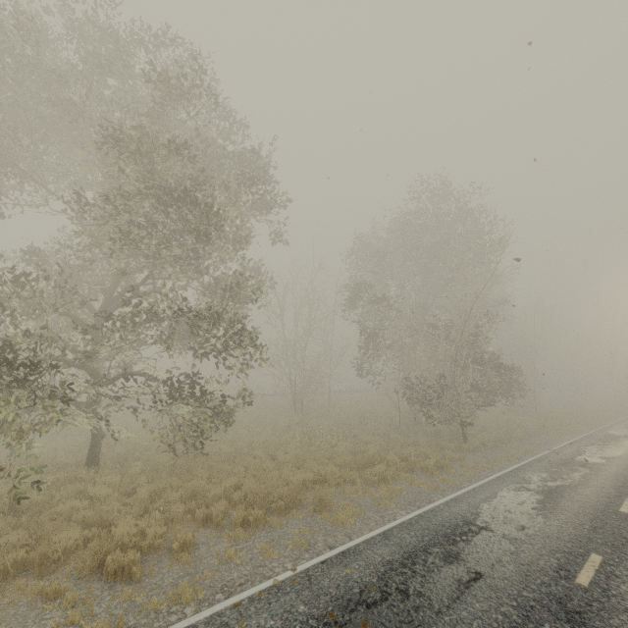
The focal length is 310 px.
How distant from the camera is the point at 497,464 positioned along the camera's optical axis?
554 inches

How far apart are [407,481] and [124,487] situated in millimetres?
9432

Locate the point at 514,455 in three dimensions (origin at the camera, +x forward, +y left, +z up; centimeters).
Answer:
(1533, -980, -692)

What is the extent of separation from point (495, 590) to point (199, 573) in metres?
5.47

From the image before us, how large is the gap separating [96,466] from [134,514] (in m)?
4.43

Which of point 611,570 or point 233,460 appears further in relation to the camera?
point 233,460

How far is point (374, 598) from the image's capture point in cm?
530

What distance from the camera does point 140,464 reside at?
11.7m

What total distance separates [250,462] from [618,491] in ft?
42.5

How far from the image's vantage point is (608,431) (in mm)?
22281

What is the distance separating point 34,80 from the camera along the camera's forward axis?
1024 centimetres

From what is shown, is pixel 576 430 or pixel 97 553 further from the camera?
pixel 576 430

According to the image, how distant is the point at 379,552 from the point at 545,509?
18.4 ft

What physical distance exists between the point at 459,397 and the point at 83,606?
1648 cm

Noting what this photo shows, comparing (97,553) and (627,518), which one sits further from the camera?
(627,518)

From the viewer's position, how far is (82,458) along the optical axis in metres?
11.5

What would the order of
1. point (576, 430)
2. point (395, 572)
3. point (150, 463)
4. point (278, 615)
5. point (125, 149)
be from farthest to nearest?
point (576, 430)
point (150, 463)
point (125, 149)
point (395, 572)
point (278, 615)

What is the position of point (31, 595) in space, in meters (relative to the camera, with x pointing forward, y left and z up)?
(5.45, 4.90, -4.88)

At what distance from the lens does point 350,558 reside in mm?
6465

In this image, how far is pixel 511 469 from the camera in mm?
12875

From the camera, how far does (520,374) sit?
21.6m

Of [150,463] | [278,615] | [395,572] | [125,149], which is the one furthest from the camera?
[150,463]
